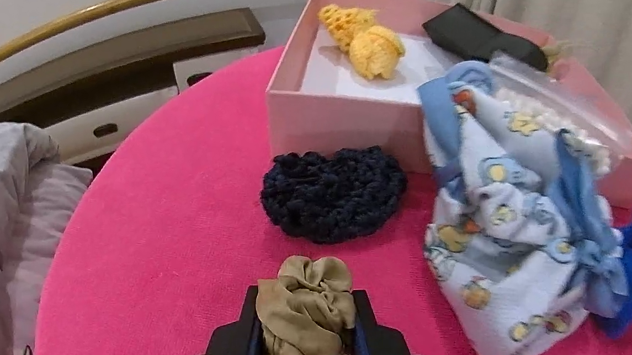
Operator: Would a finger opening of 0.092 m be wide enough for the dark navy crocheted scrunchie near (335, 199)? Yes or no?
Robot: yes
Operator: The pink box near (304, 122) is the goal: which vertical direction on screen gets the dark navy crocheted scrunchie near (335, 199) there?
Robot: up
